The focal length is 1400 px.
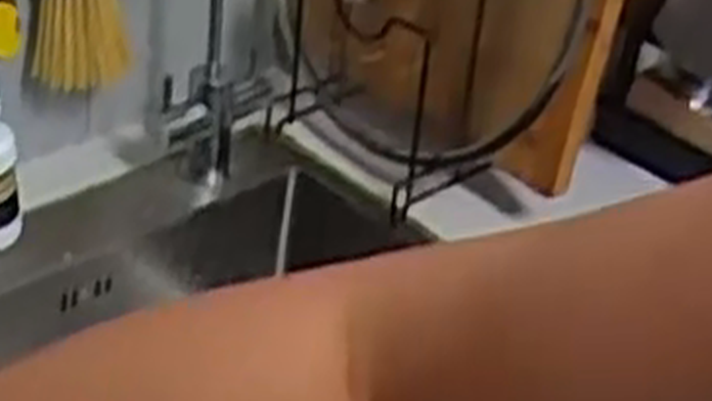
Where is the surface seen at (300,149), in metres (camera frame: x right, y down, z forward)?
(-0.044, -0.040, 1.105)

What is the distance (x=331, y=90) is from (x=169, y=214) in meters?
0.177

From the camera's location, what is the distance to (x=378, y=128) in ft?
3.488

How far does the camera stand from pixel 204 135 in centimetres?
104.9

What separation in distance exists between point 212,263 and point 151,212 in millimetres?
106

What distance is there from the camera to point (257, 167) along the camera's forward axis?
106.4cm

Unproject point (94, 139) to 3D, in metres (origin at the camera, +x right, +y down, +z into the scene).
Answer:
(-0.202, -0.047, 1.073)

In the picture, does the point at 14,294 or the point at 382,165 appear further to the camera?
the point at 382,165

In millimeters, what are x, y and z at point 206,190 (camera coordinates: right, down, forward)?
(-112, -7, 1047)

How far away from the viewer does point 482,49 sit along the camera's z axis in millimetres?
1058

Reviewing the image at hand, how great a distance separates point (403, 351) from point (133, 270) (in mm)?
727

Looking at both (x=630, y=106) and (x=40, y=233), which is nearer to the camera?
(x=40, y=233)

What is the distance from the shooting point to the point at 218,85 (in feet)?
3.359

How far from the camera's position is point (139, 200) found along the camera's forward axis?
1025mm

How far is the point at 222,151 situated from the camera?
105.3 centimetres

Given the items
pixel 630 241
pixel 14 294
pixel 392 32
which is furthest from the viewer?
pixel 392 32

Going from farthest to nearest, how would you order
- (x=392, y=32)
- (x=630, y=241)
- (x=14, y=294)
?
(x=392, y=32) → (x=14, y=294) → (x=630, y=241)

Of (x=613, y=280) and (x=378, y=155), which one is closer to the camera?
(x=613, y=280)

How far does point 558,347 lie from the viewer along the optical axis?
0.336 m

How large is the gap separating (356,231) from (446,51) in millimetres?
154

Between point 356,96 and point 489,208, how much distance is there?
164 mm

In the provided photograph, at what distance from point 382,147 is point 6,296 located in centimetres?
30.7

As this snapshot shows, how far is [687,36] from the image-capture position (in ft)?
3.359
